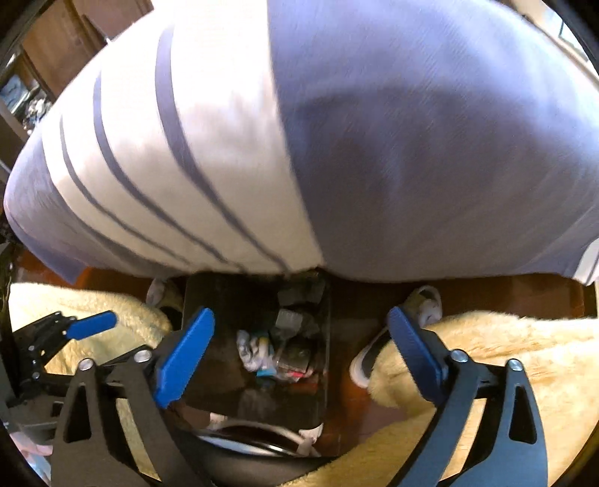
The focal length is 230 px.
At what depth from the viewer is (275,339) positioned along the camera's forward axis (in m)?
0.429

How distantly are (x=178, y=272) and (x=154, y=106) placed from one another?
10.25 inches

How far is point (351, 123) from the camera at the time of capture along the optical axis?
0.067m

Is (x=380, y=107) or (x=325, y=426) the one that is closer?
(x=380, y=107)

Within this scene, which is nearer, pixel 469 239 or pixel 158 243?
pixel 469 239

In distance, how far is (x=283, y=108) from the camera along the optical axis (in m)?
0.066

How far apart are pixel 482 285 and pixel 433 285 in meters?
0.126

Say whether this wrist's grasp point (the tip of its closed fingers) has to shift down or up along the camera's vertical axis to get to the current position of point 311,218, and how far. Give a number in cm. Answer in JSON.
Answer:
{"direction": "up", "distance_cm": 5.1}

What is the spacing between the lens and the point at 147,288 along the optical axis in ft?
1.678

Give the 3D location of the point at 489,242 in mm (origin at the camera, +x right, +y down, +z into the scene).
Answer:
(136, -3, 123)

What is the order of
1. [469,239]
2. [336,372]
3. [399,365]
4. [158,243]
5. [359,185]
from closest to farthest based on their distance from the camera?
[359,185]
[469,239]
[158,243]
[399,365]
[336,372]

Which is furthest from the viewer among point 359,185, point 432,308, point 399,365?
point 432,308

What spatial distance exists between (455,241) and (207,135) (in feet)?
0.504

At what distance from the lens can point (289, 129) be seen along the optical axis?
71 millimetres

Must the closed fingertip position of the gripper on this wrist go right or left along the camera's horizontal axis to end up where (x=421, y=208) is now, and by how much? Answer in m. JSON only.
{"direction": "right", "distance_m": 0.057}

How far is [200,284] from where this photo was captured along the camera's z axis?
0.305 metres

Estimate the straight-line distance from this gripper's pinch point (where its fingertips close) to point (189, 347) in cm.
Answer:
6.7

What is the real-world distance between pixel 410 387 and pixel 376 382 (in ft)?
0.241

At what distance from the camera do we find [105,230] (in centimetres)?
15.0

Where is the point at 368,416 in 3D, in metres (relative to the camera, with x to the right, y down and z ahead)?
(0.149, 0.361, 0.379)

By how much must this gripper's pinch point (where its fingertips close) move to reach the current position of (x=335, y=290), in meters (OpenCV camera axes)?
(0.073, 0.050, 0.325)

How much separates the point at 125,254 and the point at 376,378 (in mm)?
356

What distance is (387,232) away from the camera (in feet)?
0.415

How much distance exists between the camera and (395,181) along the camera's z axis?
0.084 meters

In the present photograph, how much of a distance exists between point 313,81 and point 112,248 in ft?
0.807

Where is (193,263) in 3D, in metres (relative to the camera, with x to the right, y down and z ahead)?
(-0.115, 0.018, 0.233)

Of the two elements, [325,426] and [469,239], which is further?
[325,426]
